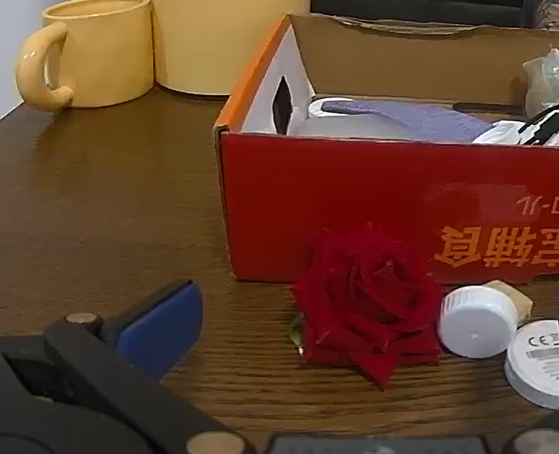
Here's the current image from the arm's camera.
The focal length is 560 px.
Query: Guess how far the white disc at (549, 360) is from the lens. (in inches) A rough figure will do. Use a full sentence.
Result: Looking through the camera, the white disc at (549, 360) is about 7 inches away.
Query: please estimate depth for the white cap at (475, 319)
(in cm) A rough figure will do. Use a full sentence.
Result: The white cap at (475, 319) appears at a camera distance of 19 centimetres.
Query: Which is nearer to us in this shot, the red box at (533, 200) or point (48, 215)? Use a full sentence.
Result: Comparing the red box at (533, 200) and point (48, 215), the smaller distance from the camera belongs to the red box at (533, 200).
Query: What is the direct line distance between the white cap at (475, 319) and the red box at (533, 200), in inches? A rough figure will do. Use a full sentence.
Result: The straight-line distance between the white cap at (475, 319) and the red box at (533, 200) is 2 inches.
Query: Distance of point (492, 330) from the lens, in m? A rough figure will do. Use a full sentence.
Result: The depth of point (492, 330) is 0.19 metres.
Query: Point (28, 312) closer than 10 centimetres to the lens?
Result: No
